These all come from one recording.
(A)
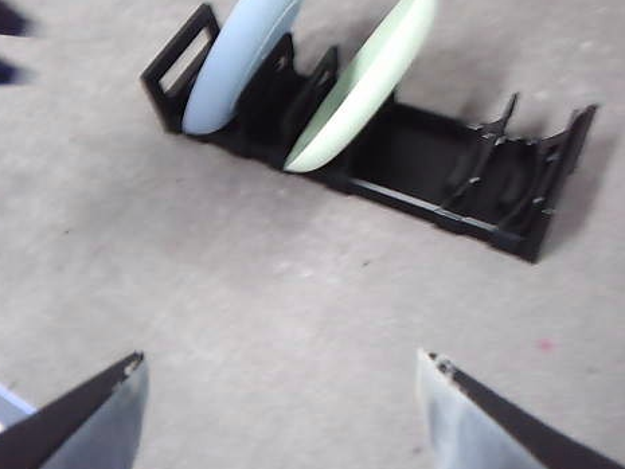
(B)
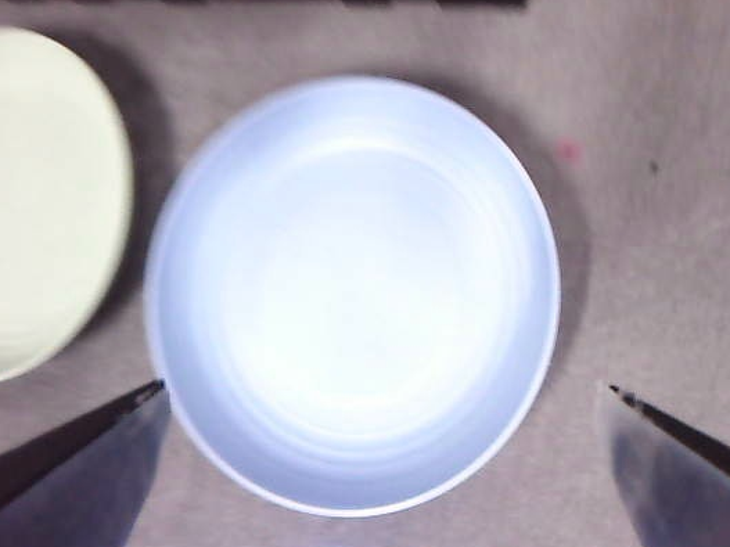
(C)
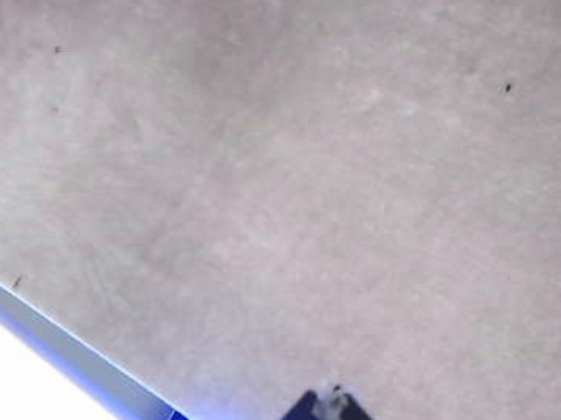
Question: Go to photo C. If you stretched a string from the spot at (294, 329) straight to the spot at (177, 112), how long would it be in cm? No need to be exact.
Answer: 16 centimetres

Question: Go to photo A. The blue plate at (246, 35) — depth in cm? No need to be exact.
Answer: 48 centimetres

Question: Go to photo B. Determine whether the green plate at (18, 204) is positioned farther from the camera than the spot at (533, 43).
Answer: yep

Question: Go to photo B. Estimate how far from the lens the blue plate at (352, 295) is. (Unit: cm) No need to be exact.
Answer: 31 centimetres

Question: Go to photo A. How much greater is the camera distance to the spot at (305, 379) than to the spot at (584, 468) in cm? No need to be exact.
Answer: 41 centimetres

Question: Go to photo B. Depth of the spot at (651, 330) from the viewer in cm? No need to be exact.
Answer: 26 centimetres

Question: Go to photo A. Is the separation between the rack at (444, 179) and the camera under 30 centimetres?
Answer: nope

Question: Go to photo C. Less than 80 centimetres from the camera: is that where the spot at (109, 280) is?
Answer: yep

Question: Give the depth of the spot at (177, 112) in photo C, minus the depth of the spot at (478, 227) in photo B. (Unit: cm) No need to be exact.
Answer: 17 centimetres

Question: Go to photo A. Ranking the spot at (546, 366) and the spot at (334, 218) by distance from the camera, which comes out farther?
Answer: the spot at (334, 218)

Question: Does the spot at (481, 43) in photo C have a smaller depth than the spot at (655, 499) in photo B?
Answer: nope

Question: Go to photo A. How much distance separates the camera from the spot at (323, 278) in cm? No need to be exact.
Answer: 54 centimetres

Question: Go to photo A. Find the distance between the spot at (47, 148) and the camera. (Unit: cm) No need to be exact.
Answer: 66 centimetres

